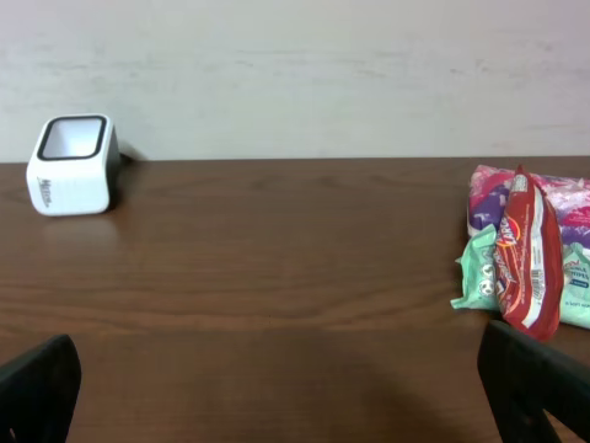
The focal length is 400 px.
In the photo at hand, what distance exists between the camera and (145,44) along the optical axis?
0.502 meters

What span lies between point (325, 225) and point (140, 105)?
313 mm

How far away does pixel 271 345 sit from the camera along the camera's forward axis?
1.008ft

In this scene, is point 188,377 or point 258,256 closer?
point 188,377

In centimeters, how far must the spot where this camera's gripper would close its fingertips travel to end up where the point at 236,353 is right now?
21.7

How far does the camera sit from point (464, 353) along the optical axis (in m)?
0.309

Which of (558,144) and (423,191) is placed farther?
(558,144)

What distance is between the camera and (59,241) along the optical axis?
16.09 inches

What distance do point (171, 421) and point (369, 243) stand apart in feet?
0.855

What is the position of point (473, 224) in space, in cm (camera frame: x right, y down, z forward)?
(17.4, 0.3, 39.9)

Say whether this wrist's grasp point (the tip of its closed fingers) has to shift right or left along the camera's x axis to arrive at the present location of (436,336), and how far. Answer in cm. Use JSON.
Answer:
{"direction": "right", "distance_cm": 11.8}

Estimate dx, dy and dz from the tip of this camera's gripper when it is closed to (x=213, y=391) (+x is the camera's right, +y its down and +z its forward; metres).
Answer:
(-0.050, 0.082, 0.175)

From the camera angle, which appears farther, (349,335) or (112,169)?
(112,169)

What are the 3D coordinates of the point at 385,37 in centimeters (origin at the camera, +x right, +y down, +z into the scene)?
(11.6, -23.6, 51.8)

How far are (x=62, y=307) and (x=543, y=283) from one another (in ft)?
1.265

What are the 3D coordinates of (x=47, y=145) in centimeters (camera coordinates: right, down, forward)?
(-28.9, -8.8, 44.4)

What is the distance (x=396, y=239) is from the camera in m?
0.438

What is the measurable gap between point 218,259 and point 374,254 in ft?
0.518

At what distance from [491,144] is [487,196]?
0.251 metres

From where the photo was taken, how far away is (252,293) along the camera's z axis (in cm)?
35.5

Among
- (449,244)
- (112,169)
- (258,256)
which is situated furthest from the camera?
(112,169)

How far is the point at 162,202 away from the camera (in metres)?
0.489

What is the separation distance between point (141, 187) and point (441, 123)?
0.430 m

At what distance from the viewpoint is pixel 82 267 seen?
1.229ft

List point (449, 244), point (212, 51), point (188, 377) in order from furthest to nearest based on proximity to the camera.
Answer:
point (212, 51)
point (449, 244)
point (188, 377)

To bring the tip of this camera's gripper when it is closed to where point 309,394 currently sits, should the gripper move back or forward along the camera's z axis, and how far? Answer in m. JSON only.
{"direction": "forward", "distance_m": 0.178}

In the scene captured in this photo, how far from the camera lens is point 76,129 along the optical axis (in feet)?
1.533
